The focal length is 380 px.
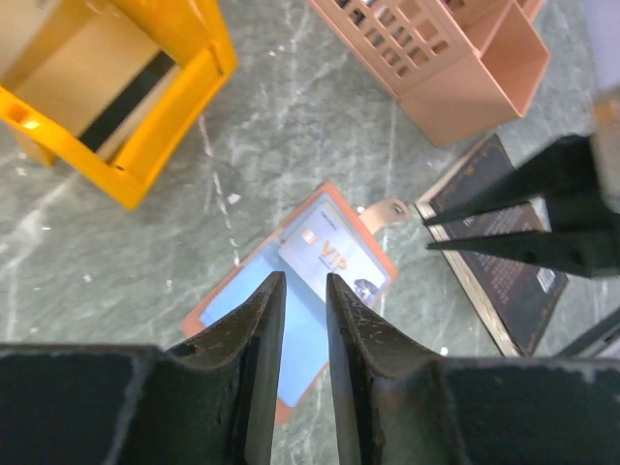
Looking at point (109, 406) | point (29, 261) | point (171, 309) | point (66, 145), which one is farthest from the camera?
point (171, 309)

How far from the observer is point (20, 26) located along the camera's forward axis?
20.8cm

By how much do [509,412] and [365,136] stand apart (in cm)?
32.1

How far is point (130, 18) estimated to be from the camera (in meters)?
0.237

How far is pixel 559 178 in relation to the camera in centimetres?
17.1

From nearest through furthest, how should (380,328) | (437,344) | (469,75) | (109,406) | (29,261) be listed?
(109,406), (380,328), (29,261), (469,75), (437,344)

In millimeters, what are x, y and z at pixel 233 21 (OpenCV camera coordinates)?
(-57, -161, 284)

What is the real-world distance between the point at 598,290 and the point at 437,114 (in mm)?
365

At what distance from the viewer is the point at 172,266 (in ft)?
0.817

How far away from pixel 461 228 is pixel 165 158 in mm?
272

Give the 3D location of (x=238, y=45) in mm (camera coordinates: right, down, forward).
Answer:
(-53, -143, 284)

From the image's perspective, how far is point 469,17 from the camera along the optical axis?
33.7 cm

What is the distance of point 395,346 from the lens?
0.081 metres

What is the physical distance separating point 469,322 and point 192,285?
0.275 m

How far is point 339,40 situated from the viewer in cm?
33.0

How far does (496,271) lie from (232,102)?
0.297 meters

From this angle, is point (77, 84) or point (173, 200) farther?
point (173, 200)

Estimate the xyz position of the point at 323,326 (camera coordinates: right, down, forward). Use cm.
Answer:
(1.1, 6.9, 28.6)

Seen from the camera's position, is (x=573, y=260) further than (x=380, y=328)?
Yes

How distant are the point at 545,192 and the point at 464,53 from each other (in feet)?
0.496

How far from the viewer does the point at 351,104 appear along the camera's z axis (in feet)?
1.082

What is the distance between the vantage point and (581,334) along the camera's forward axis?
47.5cm

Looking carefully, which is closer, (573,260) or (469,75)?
(573,260)
